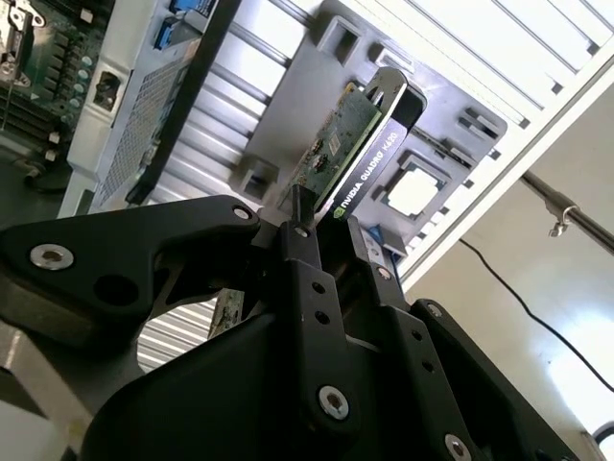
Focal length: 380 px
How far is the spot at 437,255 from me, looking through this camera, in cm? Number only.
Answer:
46
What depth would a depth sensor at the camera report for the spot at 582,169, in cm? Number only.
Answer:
133
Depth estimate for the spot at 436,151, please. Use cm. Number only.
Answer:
39
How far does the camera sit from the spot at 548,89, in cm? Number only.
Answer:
36
